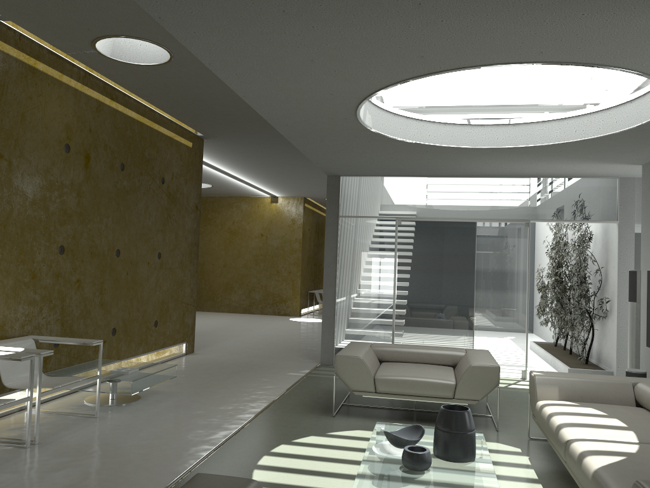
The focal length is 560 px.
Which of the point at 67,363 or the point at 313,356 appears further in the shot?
the point at 313,356

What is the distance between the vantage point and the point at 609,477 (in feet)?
8.87

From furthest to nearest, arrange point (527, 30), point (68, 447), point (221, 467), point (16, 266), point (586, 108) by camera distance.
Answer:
point (586, 108)
point (16, 266)
point (68, 447)
point (221, 467)
point (527, 30)

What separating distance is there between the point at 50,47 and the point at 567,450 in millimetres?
5383

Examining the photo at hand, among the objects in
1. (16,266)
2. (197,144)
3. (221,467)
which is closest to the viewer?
(221,467)

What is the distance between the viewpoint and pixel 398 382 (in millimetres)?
5077

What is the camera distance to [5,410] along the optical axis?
488cm

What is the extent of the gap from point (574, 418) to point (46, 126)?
5038 mm

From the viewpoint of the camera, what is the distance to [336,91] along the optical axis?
4.23 meters

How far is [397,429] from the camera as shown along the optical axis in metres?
4.15

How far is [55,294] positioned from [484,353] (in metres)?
4.22

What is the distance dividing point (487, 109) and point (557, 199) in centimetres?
262

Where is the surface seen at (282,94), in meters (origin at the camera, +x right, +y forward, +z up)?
(-0.33, 4.38, 1.16)

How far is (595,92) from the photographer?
4878 millimetres

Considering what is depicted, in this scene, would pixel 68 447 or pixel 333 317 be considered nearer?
pixel 68 447

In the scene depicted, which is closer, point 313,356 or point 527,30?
point 527,30

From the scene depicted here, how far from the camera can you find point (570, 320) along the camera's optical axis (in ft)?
26.4

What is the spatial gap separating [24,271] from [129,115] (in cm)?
242

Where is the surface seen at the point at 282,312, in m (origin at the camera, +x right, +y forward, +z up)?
(-1.18, 15.50, -1.90)

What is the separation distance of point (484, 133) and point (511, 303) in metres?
2.67

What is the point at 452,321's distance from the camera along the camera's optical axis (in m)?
7.66

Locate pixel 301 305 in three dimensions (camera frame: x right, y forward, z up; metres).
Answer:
(-0.66, 15.61, -1.72)

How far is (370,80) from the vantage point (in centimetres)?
396
